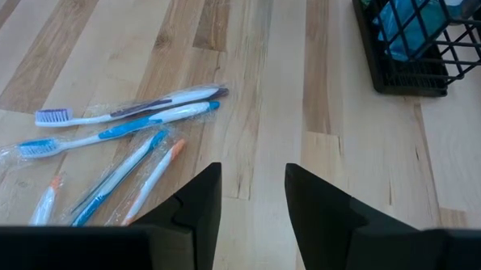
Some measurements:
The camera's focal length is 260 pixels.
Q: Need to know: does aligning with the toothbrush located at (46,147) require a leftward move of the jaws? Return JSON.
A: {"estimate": true}
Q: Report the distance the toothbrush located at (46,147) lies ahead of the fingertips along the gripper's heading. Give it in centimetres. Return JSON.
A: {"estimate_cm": 11}
